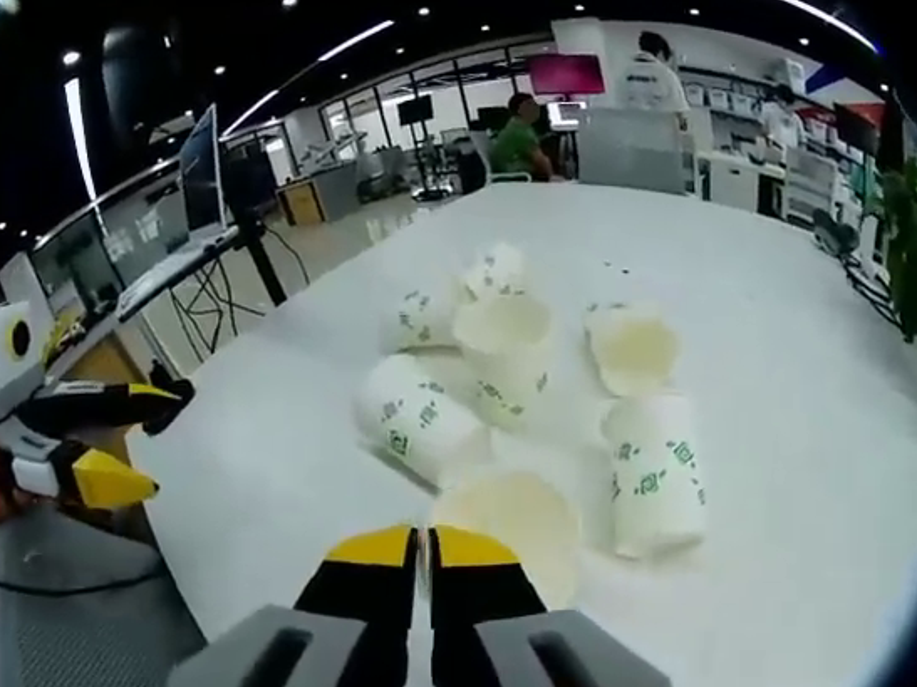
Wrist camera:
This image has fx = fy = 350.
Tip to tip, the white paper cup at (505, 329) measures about ten centimetres.
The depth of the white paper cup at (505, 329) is twenty-five centimetres.
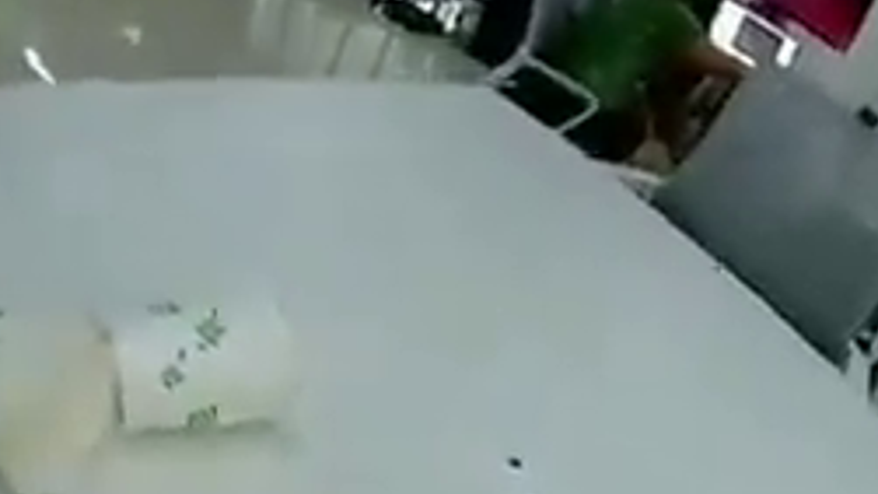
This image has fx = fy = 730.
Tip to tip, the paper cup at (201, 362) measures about eight centimetres.
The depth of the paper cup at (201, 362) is thirty-two centimetres.
